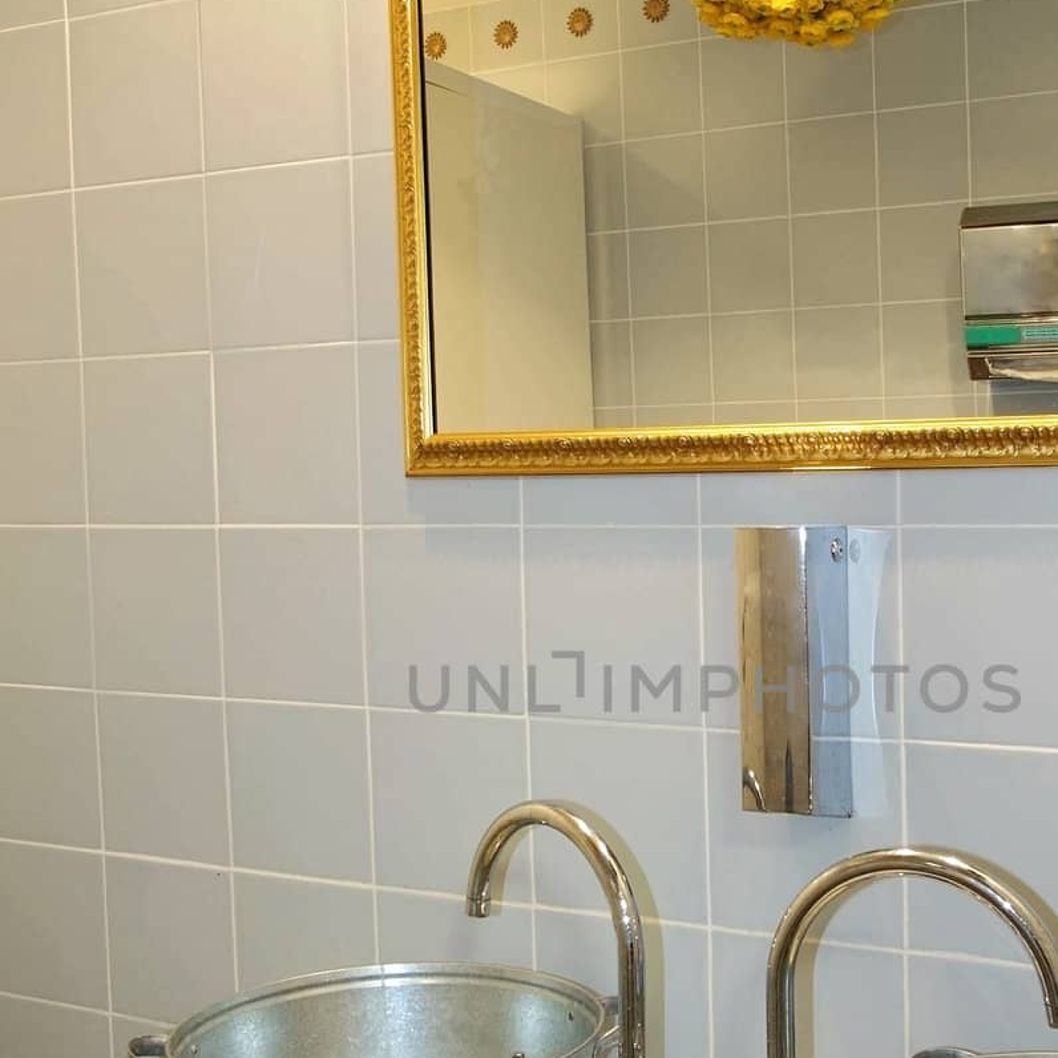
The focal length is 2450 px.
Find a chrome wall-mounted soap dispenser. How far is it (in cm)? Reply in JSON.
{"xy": [796, 670], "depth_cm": 186.4}
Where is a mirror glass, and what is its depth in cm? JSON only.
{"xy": [847, 93], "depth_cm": 182.3}
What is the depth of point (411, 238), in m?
2.00
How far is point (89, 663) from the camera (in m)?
2.23
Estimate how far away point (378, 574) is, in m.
2.07
